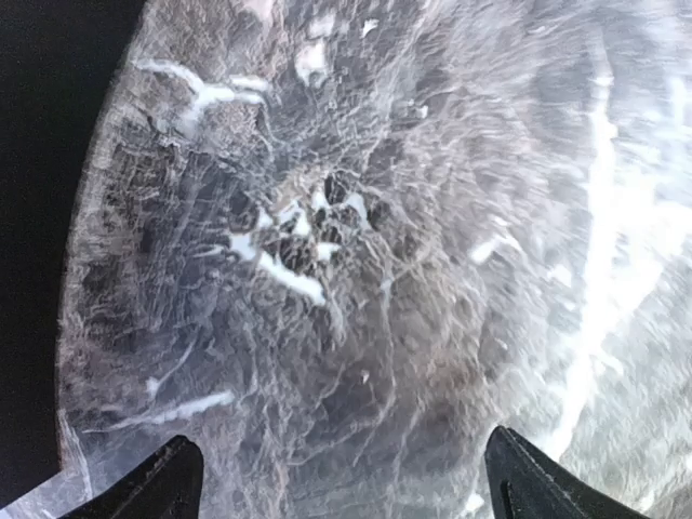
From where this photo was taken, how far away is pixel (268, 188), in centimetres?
12.0cm, roughly.
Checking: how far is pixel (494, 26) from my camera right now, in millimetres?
I'd estimate 96mm.
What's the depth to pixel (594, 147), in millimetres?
About 93mm from the camera.
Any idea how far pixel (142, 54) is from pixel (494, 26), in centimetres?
Roughly 14.1cm in a straight line.
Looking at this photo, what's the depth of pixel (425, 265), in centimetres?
Its depth is about 11.0cm.
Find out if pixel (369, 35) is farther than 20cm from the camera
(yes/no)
no
